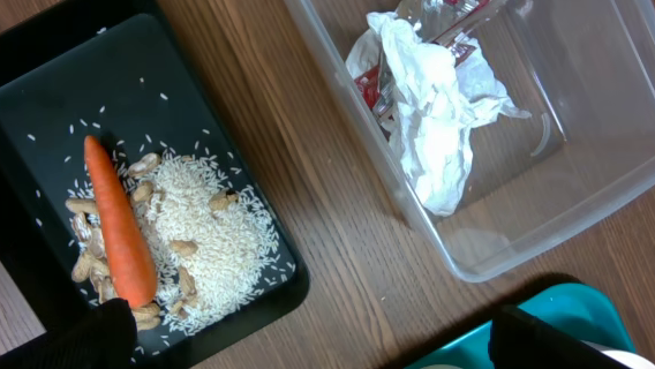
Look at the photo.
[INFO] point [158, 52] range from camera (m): 0.291
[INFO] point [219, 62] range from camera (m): 0.299
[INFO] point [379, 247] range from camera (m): 0.323
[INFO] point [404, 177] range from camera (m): 0.228
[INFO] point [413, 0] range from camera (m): 0.290
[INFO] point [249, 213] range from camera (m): 0.305
